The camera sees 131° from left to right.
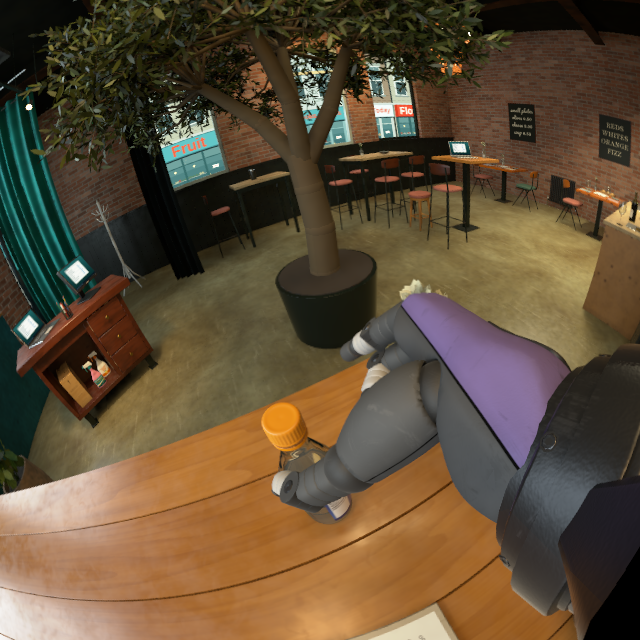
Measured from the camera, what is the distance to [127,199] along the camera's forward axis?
3882 mm

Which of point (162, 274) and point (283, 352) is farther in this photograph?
point (162, 274)

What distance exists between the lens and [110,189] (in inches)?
143.00

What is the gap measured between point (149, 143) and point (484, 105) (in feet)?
22.978

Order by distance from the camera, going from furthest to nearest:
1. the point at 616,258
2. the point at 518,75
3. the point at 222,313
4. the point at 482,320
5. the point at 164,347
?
1. the point at 518,75
2. the point at 222,313
3. the point at 164,347
4. the point at 616,258
5. the point at 482,320

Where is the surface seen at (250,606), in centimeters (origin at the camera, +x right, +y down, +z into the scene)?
(-9.1, 37.4, 21.8)

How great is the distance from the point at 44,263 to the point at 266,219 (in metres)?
4.042

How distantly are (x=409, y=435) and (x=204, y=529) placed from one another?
425 mm

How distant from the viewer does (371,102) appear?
4.703 metres

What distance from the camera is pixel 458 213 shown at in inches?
166.97

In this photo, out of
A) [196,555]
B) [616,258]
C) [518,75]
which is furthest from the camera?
[518,75]

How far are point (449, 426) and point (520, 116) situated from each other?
23.730 feet

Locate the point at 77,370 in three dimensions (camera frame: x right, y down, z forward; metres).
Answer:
(-2.334, 0.486, 1.942)

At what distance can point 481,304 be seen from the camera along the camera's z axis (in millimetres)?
2221

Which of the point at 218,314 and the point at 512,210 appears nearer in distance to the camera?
the point at 218,314

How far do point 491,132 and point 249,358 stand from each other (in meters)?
7.150

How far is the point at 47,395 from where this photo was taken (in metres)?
2.220

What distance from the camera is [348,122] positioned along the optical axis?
487.0 centimetres

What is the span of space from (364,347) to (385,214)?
4981mm

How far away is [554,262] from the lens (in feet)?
8.360

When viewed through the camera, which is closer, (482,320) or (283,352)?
(482,320)

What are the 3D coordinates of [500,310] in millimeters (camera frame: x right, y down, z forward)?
(1590, -84, 2105)

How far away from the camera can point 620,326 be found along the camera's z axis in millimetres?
1462
